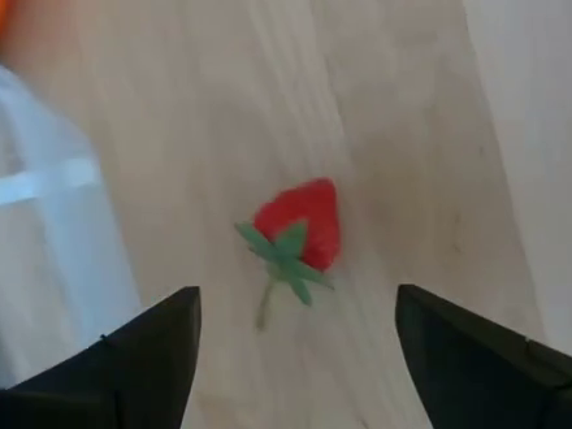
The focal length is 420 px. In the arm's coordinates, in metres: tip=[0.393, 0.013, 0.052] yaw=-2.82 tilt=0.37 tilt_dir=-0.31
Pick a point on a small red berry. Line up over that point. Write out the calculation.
Small red berry: pixel (303, 229)
Where the gripper would land: (321, 270)
Gap right in the image ≈ -0.006 m
Gap up in the image ≈ 0.015 m
Image right, in the arm's axes = (cos(yaw), sin(yaw)) = (cos(-2.82), sin(-2.82)) = (-0.949, -0.316)
Image up, in the arm's axes = (-sin(yaw), cos(yaw)) = (0.316, -0.949)
Move = gap right * image right + gap up * image up = -0.006 * (-0.949, -0.316) + 0.015 * (0.316, -0.949) = (0.010, -0.012) m
Goal = tip + move = (0.393, 0.013) + (0.010, -0.012) = (0.403, 0.001) m
Length of the move = sqrt(0.010^2 + (-0.012)^2) = 0.016 m
Lined up before moving (within 0.02 m)? 0.016 < 0.02, so yes
